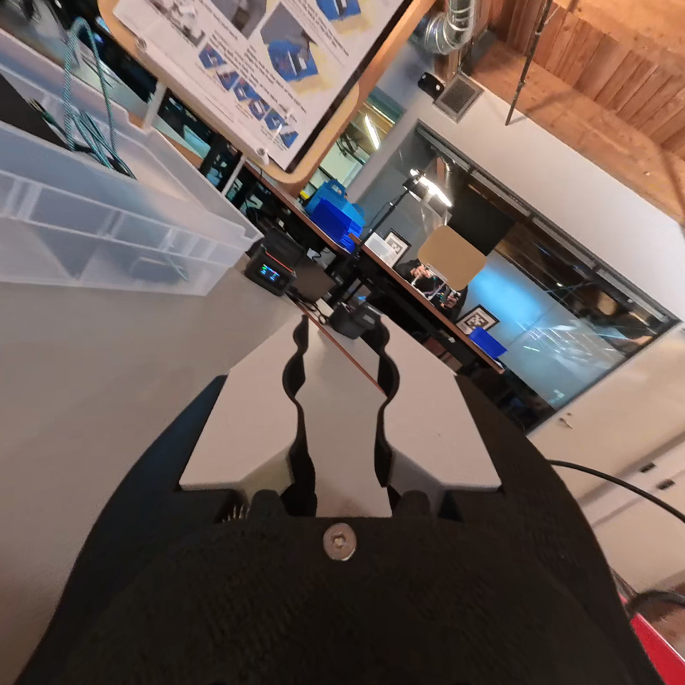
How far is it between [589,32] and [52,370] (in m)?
4.27

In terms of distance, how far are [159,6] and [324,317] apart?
50.9cm

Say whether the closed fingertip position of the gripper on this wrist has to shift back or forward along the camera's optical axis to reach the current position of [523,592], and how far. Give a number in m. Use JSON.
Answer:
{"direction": "back", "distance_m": 0.109}

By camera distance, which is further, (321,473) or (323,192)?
(323,192)

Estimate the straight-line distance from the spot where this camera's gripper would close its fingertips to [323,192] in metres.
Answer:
2.33

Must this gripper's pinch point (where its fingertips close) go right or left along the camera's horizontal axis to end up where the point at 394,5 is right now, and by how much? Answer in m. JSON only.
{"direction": "right", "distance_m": 0.088}

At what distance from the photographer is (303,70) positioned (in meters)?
0.47

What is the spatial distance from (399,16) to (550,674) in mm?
766

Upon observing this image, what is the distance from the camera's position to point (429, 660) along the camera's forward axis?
0.126 feet

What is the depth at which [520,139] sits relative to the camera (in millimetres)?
3270

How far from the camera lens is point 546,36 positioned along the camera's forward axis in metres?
2.80

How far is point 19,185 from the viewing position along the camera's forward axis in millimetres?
152

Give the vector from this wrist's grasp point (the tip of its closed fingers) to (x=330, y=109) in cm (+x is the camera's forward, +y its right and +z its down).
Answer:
(34.7, -2.1, -39.2)

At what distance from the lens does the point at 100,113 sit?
12.13 inches

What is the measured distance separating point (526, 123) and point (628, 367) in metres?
2.96

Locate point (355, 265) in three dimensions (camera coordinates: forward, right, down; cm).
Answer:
(198.0, 9.0, -52.7)

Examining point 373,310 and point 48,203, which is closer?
point 48,203

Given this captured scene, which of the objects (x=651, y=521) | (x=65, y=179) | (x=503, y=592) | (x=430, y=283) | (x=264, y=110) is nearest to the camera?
(x=503, y=592)

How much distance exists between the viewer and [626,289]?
316.6 centimetres

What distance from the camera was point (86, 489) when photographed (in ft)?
0.45

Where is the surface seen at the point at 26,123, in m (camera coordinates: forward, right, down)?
(0.221, -0.243, -0.168)

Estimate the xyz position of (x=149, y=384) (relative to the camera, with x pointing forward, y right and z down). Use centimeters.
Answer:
(20.5, -13.7, 3.0)

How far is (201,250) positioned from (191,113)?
2.64m

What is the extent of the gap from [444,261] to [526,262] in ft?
8.21

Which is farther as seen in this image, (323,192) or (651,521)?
(651,521)

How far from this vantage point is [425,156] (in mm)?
3752

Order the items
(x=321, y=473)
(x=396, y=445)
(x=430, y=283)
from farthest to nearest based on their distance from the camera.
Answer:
(x=430, y=283)
(x=321, y=473)
(x=396, y=445)
